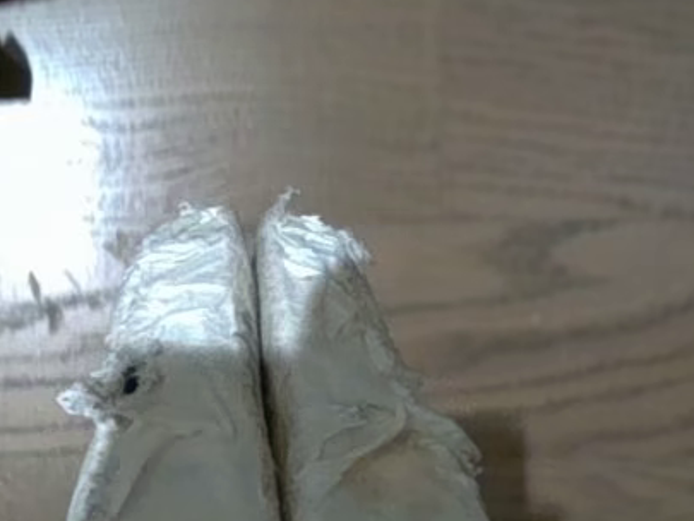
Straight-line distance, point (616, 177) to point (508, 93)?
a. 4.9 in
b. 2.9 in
b
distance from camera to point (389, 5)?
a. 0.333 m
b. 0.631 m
b
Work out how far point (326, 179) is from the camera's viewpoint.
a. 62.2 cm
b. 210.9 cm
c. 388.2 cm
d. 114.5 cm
a
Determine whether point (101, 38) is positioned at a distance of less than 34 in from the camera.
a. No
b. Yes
b
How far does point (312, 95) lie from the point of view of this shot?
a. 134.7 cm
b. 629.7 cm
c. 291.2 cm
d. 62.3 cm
d
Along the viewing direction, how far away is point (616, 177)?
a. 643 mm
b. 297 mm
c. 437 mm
a
